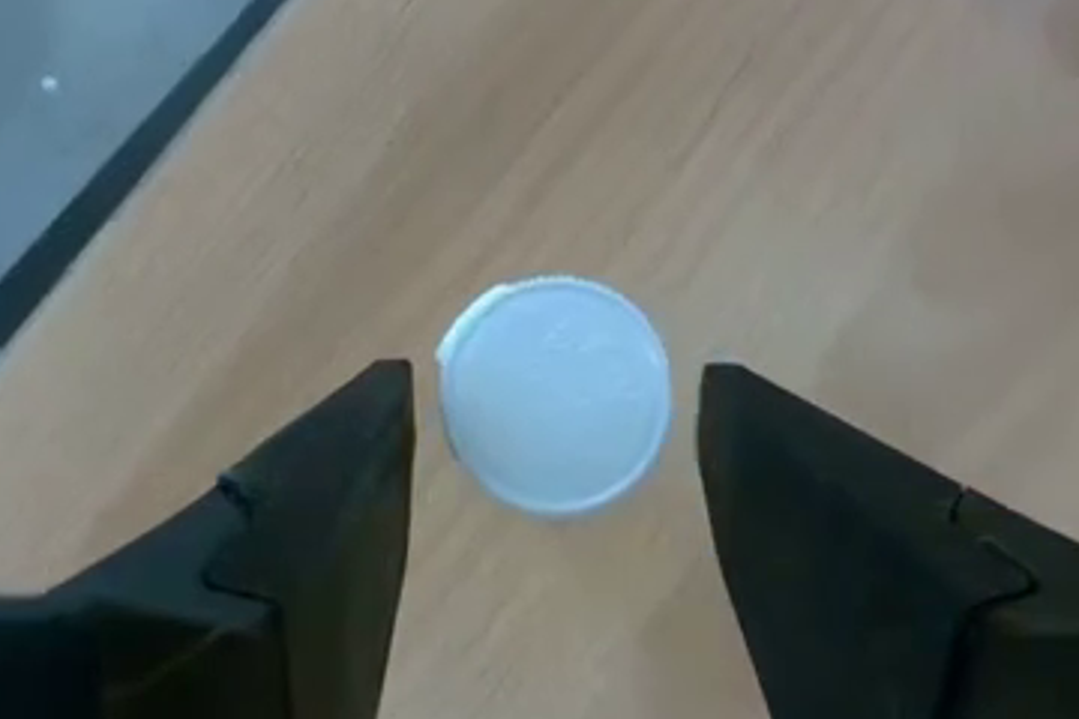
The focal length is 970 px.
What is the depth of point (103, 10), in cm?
106.5
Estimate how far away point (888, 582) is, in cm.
6.8
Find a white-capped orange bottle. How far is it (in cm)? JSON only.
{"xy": [552, 390], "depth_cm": 10.6}
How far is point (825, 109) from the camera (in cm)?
16.9
